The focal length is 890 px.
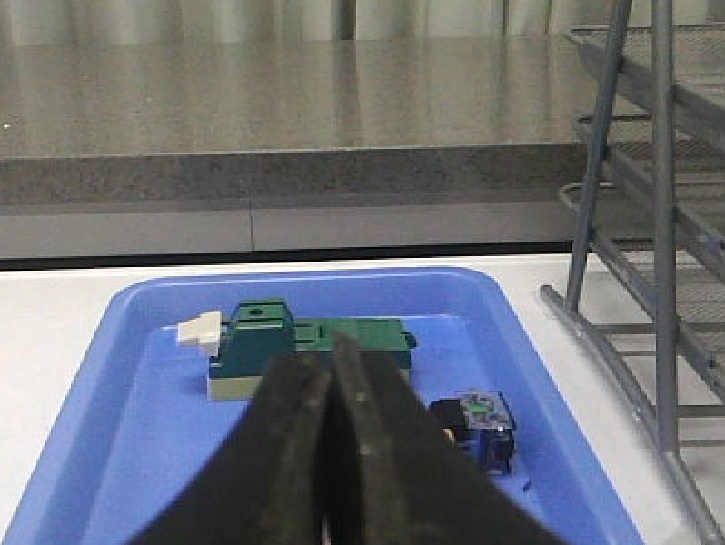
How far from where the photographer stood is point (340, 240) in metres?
0.74

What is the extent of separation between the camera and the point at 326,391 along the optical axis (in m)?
0.11

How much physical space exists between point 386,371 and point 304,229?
628 millimetres

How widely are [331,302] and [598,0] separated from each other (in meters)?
0.81

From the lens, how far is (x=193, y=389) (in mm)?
547

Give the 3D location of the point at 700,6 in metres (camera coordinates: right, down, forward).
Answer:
(0.465, -0.367, 1.229)

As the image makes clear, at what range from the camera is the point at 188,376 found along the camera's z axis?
560 mm

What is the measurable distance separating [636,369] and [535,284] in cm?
14.6

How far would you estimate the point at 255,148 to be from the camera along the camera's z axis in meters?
0.71

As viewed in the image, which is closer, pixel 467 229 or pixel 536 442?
pixel 536 442

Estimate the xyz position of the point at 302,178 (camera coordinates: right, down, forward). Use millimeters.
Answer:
(-48, -75, 712)

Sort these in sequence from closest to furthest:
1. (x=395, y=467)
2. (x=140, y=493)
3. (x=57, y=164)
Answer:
(x=395, y=467) → (x=140, y=493) → (x=57, y=164)

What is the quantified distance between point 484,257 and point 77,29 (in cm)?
76.8

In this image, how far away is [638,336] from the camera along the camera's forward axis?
1.936 feet

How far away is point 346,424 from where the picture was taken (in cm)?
10.0

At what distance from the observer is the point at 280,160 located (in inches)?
27.68

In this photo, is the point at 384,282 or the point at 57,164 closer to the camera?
the point at 384,282

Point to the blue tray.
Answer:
(137, 429)
